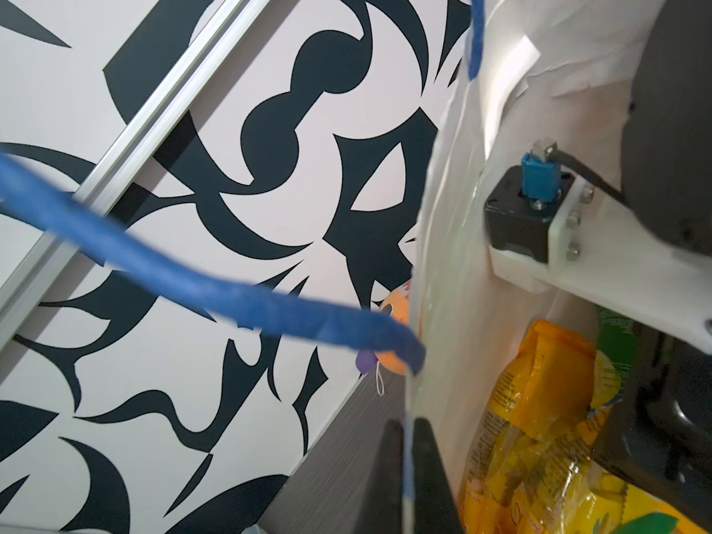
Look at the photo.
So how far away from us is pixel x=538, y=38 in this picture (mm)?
Pixel x=538, y=38 sits about 132 mm away.

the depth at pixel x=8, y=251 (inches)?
The camera is 14.9 in from pixel x=8, y=251.

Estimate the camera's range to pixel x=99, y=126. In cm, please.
Approximately 37.2 cm.

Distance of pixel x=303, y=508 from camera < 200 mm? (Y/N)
N

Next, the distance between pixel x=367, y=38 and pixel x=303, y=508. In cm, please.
It's about 60.2 cm.

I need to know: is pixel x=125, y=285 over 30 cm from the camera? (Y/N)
Y

